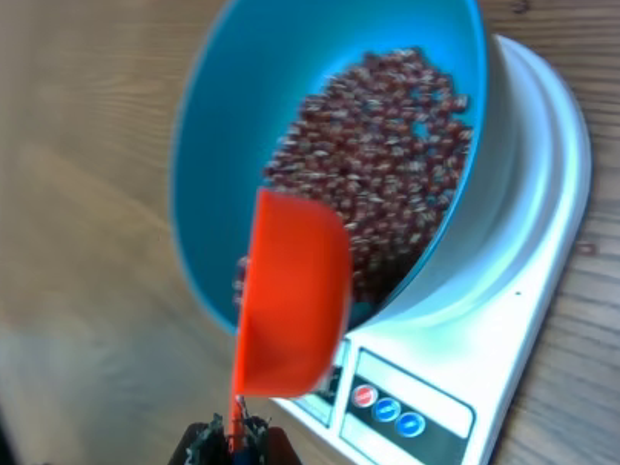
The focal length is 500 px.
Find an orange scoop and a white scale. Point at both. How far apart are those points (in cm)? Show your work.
Orange scoop: pixel (298, 270), depth ≈ 12.9 cm
White scale: pixel (428, 369), depth ≈ 23.0 cm
Gap in the image plane ≈ 8.4 cm
Depth gap = 23.0 - 12.9 = 10.1 cm
Total distance = √(gap in the image plane² + depth gap²) = √(8.4² + 10.1²) = 13.1 cm
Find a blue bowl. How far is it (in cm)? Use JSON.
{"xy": [284, 39], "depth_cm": 24.7}
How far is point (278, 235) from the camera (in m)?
0.132
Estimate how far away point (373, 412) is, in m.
0.255
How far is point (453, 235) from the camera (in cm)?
15.1
